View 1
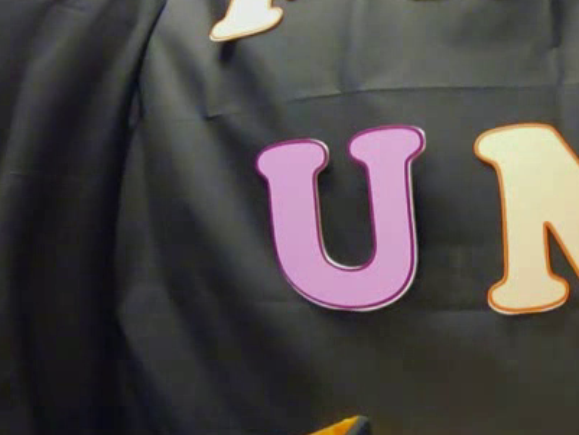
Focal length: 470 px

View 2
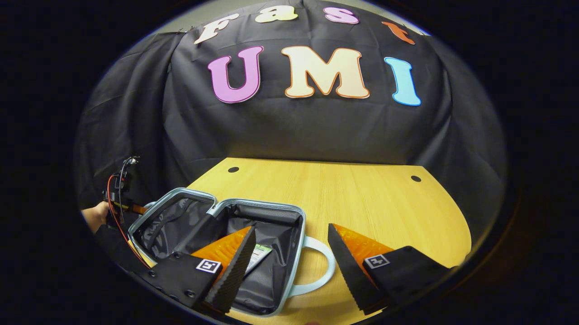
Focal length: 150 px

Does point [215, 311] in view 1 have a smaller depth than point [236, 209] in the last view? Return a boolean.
False
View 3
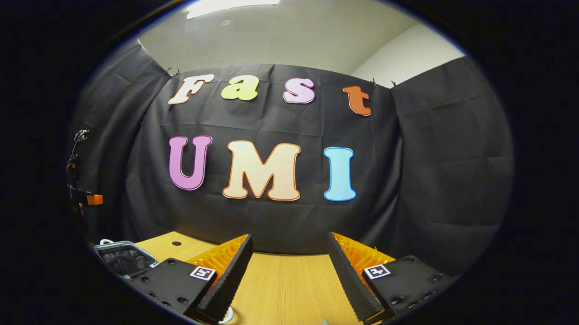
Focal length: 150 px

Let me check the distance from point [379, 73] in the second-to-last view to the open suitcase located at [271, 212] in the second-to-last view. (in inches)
30.4 inches
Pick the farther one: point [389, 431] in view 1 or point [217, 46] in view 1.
Point [217, 46] in view 1
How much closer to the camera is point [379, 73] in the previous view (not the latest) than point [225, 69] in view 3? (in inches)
15.7 inches
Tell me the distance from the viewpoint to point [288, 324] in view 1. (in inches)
31.5 inches
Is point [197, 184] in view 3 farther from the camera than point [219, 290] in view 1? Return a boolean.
False
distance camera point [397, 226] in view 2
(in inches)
11.7 inches
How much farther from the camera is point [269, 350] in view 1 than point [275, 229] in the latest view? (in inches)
7.3 inches
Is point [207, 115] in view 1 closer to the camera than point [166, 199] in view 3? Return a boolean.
False
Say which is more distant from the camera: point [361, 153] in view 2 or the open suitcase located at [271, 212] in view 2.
Point [361, 153] in view 2
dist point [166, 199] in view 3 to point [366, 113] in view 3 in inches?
52.5 inches
